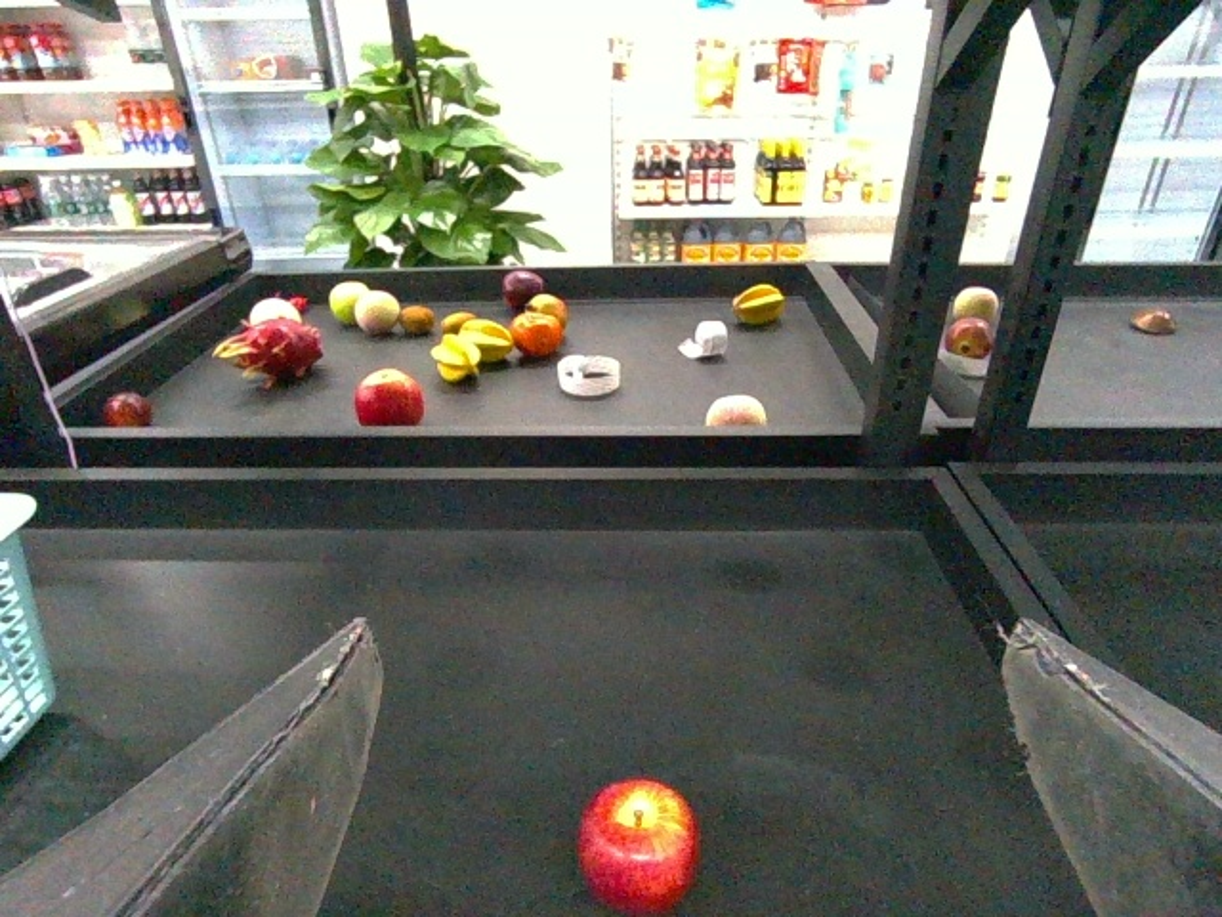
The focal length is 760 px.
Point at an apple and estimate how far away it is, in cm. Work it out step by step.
Pixel: (638, 843)
Opposite edges: (579, 845), (697, 845)
Span in pixels = 697 - 579 = 118 px
Actual span ~ 7.3 cm
Distance from the camera = focal length * actual span / span in pixels = 760 * 7.3 / 118 = 47.0 cm
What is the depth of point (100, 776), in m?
0.576
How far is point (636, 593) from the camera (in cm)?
75.9
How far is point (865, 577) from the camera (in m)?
0.769
